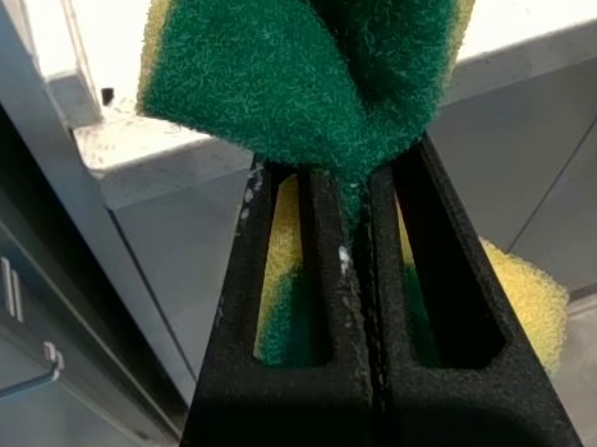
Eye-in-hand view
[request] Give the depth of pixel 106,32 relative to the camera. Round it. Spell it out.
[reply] thirty-six centimetres
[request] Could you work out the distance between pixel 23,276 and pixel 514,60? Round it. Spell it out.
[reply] twenty-five centimetres
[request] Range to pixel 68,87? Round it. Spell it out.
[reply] thirty-one centimetres
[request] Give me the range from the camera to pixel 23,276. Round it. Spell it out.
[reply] thirty-nine centimetres
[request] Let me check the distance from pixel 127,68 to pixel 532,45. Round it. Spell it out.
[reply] eighteen centimetres
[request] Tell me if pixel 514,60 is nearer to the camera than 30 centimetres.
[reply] no
